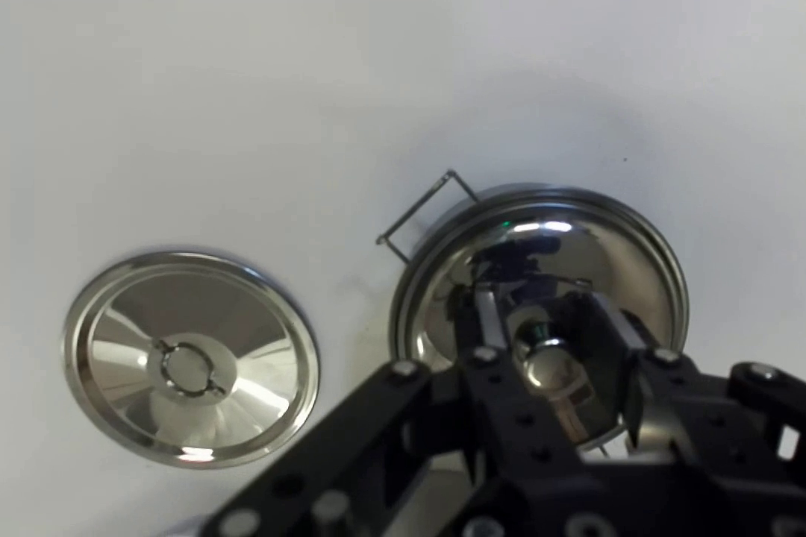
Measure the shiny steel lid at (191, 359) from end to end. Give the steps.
Physical size: about 9.9 cm
Opposite edges: (65, 359), (316, 359)
Size in the image = 316 - 65 = 251 px
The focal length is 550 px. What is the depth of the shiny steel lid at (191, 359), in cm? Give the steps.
Depth = focal length * physical size / size in the image = 550 * 9.9 / 251 = 21.7 cm
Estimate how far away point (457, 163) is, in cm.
20.3
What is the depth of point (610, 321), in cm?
14.6
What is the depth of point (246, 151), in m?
0.197
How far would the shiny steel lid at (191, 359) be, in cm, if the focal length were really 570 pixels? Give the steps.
Depth = focal length * physical size / size in the image = 570 * 9.9 / 251 = 22.5 cm
